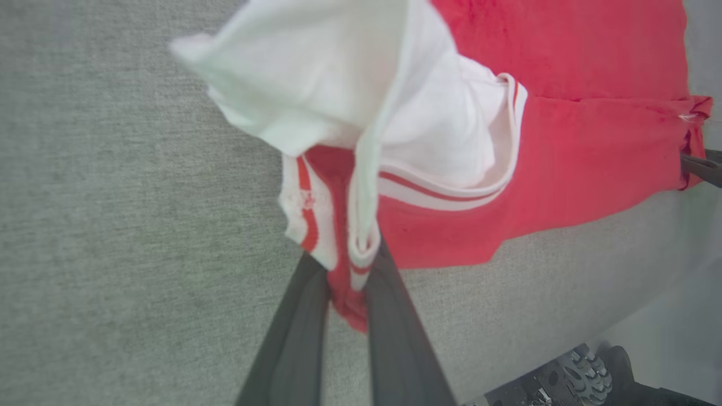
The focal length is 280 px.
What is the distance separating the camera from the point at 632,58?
21.4cm

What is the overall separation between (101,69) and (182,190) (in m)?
0.058

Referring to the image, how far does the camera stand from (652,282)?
0.241m

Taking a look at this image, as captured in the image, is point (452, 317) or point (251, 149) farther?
point (452, 317)

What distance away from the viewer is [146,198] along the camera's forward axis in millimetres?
108

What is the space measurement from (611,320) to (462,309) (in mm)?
171

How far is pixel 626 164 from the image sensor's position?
0.659 feet

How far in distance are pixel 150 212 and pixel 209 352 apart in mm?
64

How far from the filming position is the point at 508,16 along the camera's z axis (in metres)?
0.163

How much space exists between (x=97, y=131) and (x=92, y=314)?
71mm

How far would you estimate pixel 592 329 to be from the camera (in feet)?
0.701

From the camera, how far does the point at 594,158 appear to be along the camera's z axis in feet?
0.618

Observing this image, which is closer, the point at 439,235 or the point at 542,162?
the point at 439,235

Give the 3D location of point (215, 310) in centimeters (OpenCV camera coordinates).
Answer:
(-6.1, 5.0, 11.5)

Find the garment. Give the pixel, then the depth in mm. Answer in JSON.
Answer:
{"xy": [564, 158], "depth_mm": 179}

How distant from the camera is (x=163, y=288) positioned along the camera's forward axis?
10.9 cm

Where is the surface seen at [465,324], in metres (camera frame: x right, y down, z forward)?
(0.064, 0.079, 0.163)

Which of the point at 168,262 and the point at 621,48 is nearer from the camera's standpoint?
the point at 168,262
